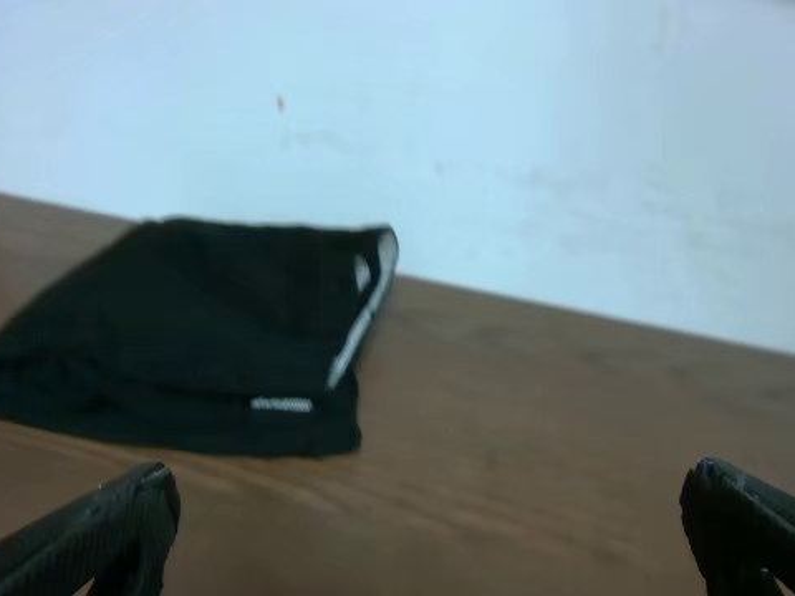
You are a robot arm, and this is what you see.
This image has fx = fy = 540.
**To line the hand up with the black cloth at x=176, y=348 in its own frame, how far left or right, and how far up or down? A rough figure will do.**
176 mm to the left, 120 mm down.

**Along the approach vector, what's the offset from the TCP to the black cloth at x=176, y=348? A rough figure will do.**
Roughly 243 mm.

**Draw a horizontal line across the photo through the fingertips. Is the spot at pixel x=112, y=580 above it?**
No.

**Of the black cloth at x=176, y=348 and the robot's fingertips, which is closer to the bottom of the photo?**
The robot's fingertips.

